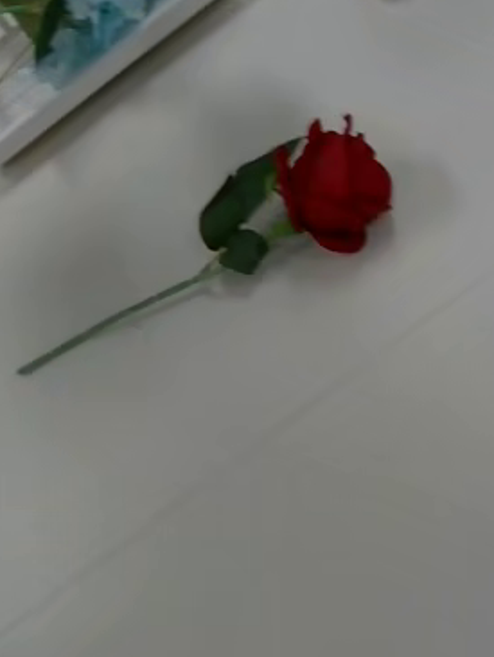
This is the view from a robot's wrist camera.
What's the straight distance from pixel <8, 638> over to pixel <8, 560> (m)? about 0.051 m
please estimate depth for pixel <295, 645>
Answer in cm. about 34.7 cm
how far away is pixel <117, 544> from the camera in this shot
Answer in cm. about 42.4 cm
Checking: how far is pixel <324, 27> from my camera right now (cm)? about 61.7 cm
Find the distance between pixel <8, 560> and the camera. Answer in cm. about 45.3 cm
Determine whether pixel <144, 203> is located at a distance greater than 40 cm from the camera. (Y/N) Y
